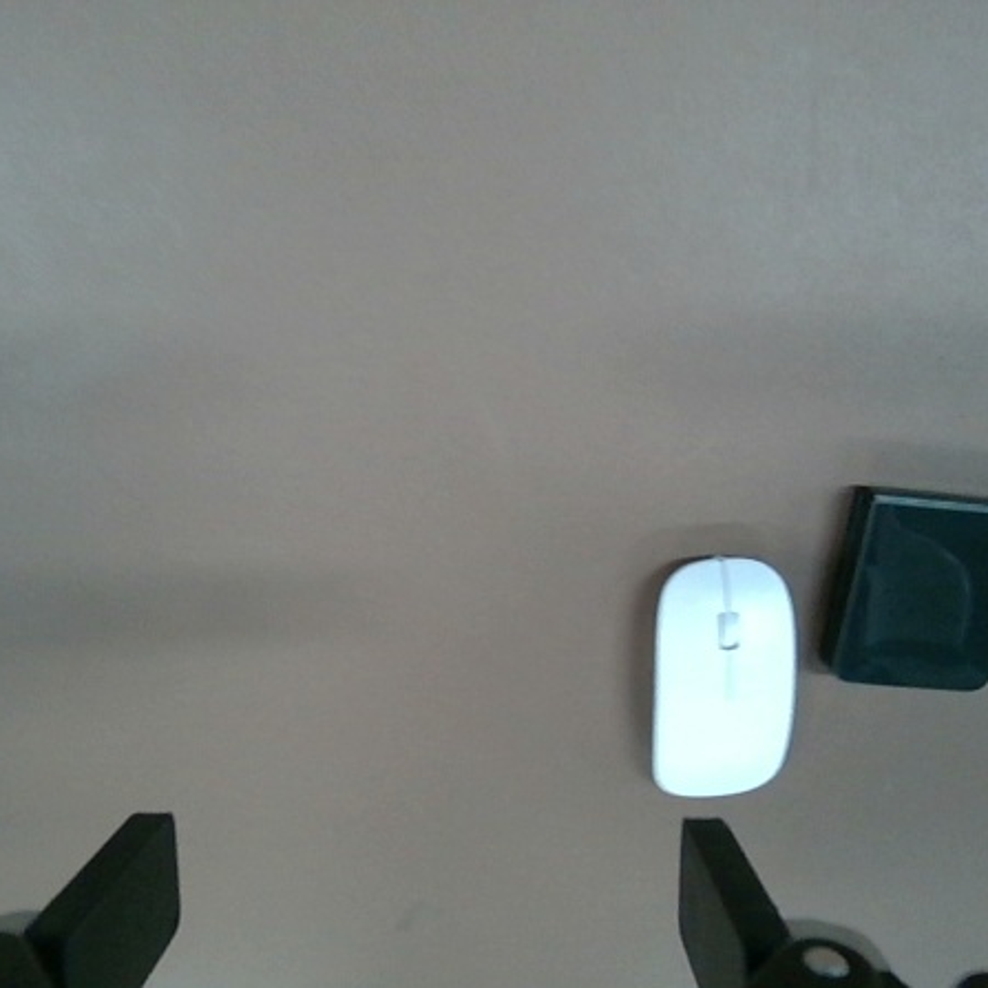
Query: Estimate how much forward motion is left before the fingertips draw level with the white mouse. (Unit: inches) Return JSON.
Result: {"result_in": 7.5}
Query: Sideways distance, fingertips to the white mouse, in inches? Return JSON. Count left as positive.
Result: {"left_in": -4.3}
